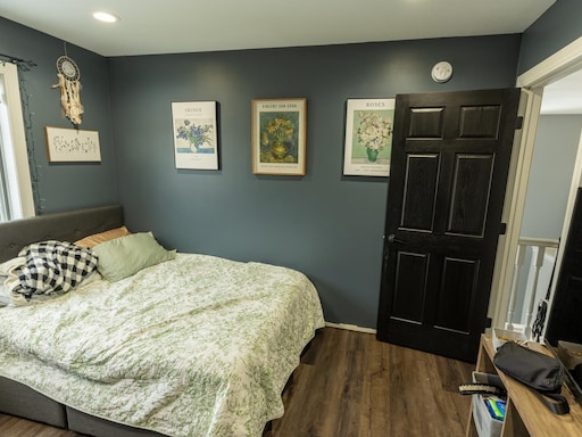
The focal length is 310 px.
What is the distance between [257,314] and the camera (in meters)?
1.97

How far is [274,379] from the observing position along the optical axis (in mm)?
1712

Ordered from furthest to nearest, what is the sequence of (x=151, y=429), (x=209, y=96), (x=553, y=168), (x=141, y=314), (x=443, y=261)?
(x=553, y=168), (x=209, y=96), (x=443, y=261), (x=141, y=314), (x=151, y=429)

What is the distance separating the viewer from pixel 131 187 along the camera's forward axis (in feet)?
10.9

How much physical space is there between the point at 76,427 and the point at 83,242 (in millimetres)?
1510

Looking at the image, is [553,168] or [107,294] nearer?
[107,294]

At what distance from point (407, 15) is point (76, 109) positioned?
9.13 feet

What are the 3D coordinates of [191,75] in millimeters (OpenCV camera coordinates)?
(-921, -1328, 2975)

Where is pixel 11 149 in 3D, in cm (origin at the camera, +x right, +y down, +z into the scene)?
(-209, -51, 242)

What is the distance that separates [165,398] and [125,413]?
0.88ft

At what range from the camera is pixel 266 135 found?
2.85 m

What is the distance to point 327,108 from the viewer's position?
2.69 meters

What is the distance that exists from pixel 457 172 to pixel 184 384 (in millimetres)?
2221

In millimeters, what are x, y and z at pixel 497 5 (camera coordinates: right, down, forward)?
(1242, -1278, 1862)

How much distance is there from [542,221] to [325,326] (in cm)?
431

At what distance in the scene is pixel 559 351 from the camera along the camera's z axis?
112 centimetres

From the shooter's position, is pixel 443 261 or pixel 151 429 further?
pixel 443 261

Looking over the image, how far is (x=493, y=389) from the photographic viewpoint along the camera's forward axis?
1.21 meters

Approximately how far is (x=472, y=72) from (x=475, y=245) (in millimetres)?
1317

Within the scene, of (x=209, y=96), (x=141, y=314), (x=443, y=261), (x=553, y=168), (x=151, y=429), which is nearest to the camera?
(x=151, y=429)

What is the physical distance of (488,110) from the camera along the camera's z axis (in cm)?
216

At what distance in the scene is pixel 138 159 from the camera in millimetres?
3267

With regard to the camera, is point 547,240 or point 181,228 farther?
point 181,228
